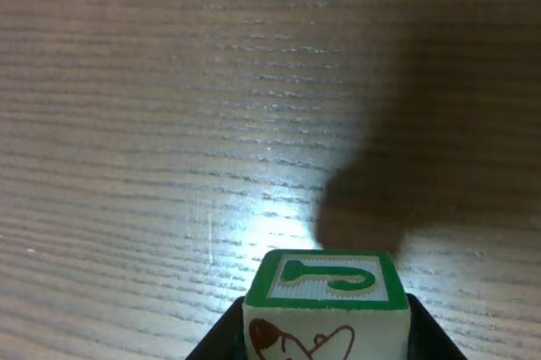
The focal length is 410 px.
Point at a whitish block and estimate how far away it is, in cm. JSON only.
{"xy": [326, 303], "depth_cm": 7.6}
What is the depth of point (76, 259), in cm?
13.9
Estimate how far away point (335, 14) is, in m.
0.107
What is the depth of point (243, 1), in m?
0.111
